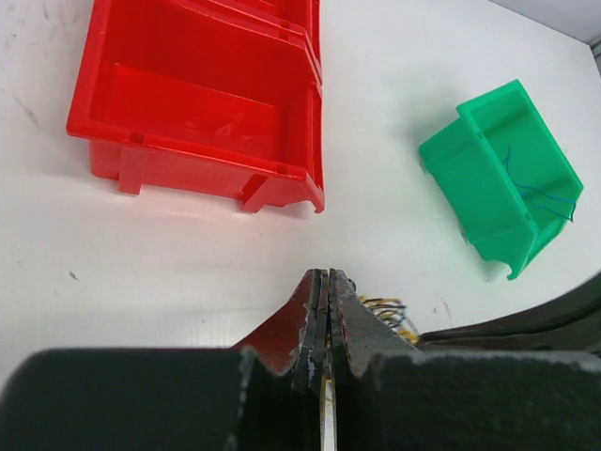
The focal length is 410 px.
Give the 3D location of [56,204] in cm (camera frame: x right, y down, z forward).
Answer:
(-16.5, -1.4, 28.9)

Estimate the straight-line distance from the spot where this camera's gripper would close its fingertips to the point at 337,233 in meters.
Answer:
0.23

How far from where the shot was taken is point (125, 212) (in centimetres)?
30.5

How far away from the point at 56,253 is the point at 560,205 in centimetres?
48.7

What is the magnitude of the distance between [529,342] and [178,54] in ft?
1.02

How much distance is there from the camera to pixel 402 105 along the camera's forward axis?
1.513 ft

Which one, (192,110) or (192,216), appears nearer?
(192,216)

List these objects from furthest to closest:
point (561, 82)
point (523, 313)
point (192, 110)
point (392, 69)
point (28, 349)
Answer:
point (561, 82) > point (392, 69) > point (192, 110) > point (28, 349) > point (523, 313)

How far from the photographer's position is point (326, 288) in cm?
11.8

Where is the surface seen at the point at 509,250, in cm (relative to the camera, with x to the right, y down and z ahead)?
(21.4, 2.6, 39.8)

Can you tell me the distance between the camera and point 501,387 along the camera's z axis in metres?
0.03

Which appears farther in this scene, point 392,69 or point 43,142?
point 392,69

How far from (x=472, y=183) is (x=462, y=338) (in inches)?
9.16

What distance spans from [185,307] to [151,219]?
0.230ft

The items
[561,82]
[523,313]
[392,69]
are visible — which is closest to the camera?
[523,313]

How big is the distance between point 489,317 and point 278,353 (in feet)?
1.34

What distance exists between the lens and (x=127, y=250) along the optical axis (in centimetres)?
29.8

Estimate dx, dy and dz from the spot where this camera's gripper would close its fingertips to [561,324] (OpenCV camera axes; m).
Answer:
(0.107, 0.023, 0.024)

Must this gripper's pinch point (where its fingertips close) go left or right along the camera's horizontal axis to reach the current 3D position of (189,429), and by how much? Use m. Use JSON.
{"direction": "left", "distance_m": 0.019}

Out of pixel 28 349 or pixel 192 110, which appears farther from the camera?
pixel 192 110

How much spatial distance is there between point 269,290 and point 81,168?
163 millimetres

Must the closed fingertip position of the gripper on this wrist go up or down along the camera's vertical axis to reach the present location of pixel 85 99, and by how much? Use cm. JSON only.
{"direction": "up", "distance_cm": 9.2}

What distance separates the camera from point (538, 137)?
43.0 cm

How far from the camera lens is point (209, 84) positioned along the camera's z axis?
35.5 centimetres

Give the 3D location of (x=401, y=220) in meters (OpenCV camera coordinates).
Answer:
(0.103, -0.005, 0.408)

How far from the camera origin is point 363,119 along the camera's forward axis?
429 millimetres

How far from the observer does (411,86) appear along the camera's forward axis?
1.566 ft
